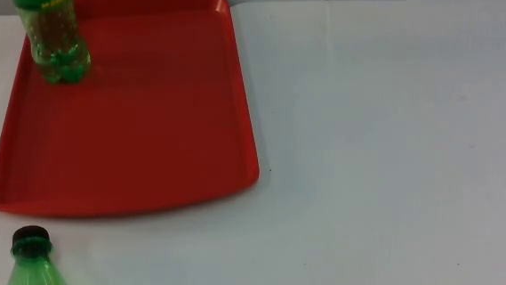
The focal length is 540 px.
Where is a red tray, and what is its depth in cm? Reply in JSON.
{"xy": [151, 134], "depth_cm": 57.3}
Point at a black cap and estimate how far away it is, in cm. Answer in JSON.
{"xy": [27, 232], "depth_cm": 44.4}
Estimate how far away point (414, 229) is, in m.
0.478
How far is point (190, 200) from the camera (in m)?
0.491
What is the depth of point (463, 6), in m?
0.701
